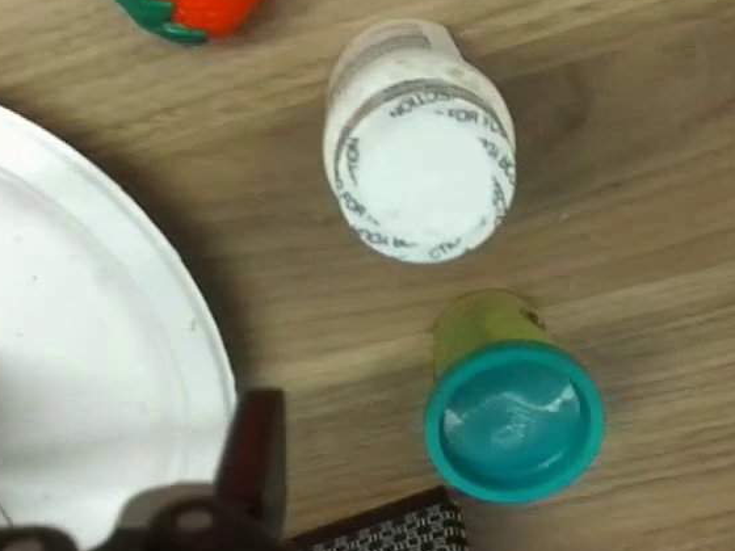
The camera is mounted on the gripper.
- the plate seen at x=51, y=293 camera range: 12.2 in.
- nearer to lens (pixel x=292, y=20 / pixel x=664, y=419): Pixel x=292, y=20.
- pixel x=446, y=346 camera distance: 11.2 in.
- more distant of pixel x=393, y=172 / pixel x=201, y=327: Pixel x=201, y=327.
